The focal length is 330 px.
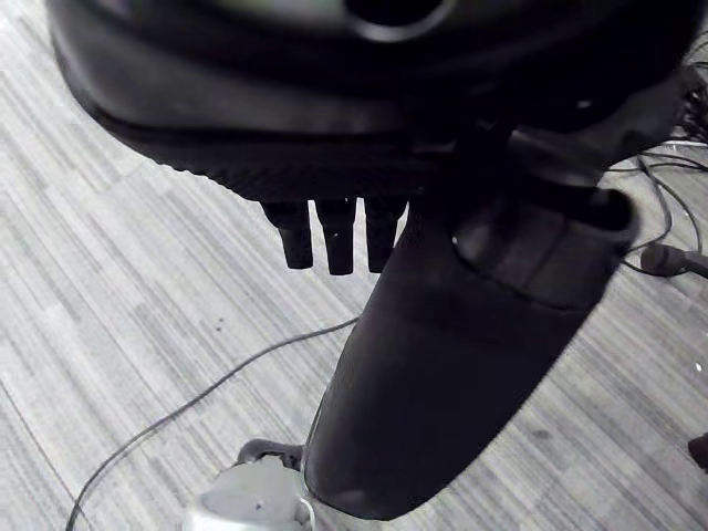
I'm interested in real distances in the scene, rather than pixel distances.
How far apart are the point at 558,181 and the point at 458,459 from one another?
64mm

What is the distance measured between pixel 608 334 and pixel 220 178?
0.787 m

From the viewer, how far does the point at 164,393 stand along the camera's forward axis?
1.914 ft

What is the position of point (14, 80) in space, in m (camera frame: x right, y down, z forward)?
(-0.835, -0.471, 0.768)

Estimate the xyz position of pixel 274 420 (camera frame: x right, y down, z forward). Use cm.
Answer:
(-16.1, 24.6, 58.1)

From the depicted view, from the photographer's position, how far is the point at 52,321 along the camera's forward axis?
60.9 cm

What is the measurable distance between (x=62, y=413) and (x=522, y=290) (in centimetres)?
77.7

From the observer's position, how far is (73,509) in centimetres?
52.2

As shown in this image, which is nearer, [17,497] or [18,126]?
[17,497]

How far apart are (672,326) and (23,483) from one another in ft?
3.945

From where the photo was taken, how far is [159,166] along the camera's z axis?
28.24 inches

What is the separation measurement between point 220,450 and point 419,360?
2.033 ft

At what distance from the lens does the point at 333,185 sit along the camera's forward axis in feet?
0.221

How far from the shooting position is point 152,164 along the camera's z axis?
718 mm

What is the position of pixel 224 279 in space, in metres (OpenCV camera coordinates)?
(-0.280, 0.001, 0.652)

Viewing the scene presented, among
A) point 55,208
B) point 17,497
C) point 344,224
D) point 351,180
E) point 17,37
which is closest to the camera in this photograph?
point 351,180

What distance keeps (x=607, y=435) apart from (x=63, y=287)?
1.043m

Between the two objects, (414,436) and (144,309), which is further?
(144,309)

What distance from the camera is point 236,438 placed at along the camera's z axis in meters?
0.569

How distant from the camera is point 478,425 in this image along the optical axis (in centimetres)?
7.1

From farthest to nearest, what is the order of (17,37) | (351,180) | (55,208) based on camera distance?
(17,37) → (55,208) → (351,180)

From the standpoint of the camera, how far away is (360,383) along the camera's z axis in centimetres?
8.0
